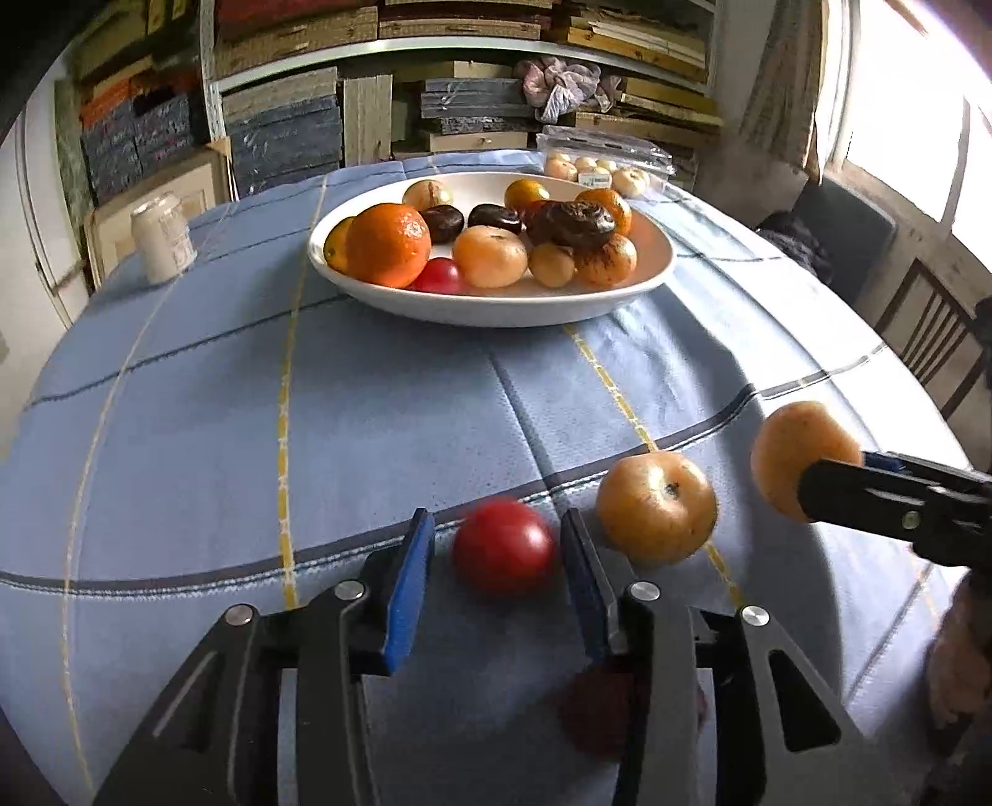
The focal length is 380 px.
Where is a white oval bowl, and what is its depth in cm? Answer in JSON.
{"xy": [496, 307], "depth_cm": 16.2}
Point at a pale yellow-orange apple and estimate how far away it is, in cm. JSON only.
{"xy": [658, 505], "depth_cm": 11.3}
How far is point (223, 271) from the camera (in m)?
0.264
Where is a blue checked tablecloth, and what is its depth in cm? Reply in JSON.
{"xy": [310, 403], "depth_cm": 16.8}
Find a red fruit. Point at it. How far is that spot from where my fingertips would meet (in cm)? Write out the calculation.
Where the fingertips would meet: at (497, 521), depth ≈ 13.1 cm
Red fruit: at (504, 547), depth ≈ 10.4 cm
Ahead = object depth - fingertip depth = 10.4 - 13.1 = -2.7 cm
Right of the fingertips ≈ 0.2 cm
Down from the fingertips ≈ 0.1 cm
Total distance = √(ahead² + right² + down²) = √((-2.7)² + 0.2² + 0.1²) = 2.7 cm
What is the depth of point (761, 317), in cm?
24.8
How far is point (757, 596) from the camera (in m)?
0.117
